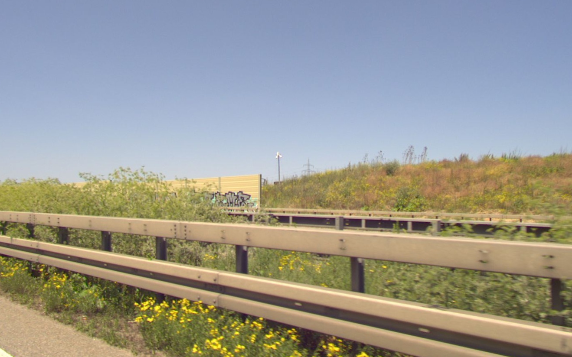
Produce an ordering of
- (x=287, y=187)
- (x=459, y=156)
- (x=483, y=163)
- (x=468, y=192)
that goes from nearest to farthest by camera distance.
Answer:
1. (x=468, y=192)
2. (x=483, y=163)
3. (x=459, y=156)
4. (x=287, y=187)

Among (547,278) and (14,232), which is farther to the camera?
(14,232)

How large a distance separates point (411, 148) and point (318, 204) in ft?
33.4

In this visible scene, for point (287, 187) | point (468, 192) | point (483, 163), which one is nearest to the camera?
point (468, 192)

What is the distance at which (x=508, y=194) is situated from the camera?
27.8m

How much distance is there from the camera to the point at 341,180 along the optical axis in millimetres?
38726

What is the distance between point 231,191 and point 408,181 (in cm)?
1532

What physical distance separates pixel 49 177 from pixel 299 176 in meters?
32.6

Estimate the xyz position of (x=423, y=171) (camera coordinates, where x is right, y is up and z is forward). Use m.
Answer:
(10.83, 0.50, 34.77)

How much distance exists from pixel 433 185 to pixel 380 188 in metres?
3.98

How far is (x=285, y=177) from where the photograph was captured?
43.6 meters

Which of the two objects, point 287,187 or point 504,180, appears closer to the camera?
point 504,180

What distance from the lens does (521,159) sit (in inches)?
1283

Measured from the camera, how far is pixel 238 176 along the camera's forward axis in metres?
38.3

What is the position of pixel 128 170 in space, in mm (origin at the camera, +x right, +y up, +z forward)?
(-2628, 132, 7095)

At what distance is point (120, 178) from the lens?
24.6 feet

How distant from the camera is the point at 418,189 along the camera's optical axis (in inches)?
1258

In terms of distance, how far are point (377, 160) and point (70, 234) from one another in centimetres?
3304

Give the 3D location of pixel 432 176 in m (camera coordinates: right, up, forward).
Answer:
(10.94, 0.09, 32.86)

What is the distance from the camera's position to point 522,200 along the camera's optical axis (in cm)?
2620

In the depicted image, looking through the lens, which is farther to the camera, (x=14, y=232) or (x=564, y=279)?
(x=14, y=232)

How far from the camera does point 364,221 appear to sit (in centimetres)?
608

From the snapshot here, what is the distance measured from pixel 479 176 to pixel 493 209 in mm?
5079
